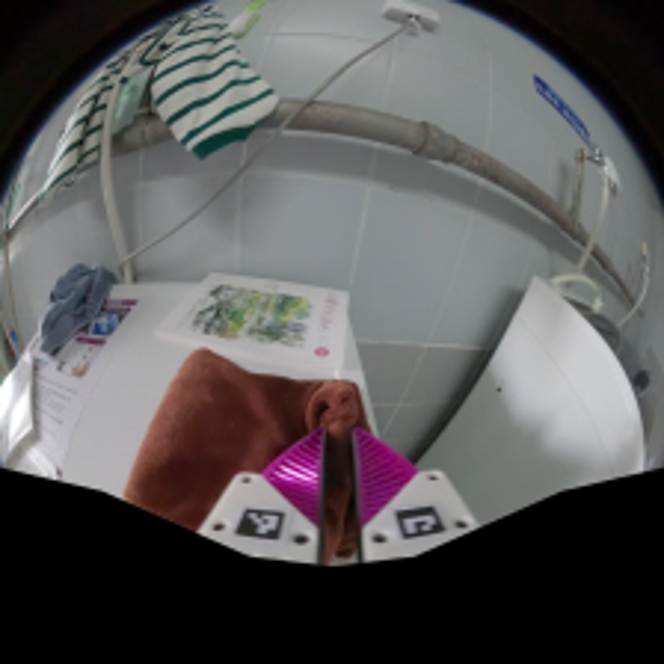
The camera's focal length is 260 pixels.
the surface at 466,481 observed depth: 18.7 in.
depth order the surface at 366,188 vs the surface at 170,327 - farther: The surface at 366,188.
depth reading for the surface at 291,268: 16.8 in.
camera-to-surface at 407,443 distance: 31.4 in.
